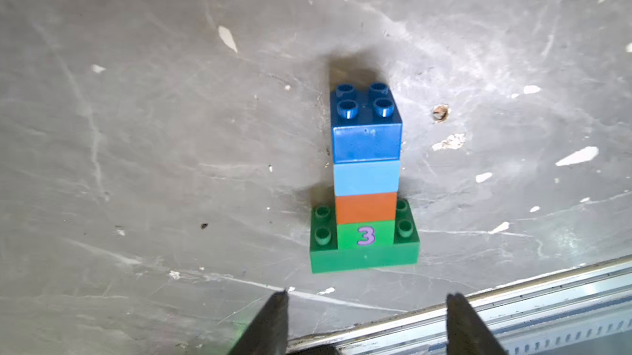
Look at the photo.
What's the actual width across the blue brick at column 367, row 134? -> 0.031 m.
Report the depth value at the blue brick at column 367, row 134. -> 0.138 m.
